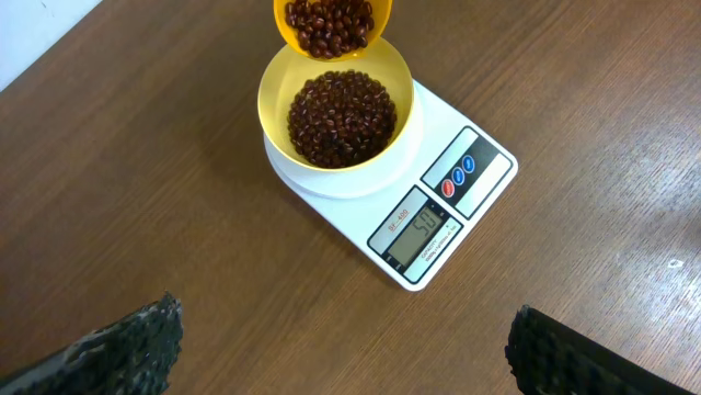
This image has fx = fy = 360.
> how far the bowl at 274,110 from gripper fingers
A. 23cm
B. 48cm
A.
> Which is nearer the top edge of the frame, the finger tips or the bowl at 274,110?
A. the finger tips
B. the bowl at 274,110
B.
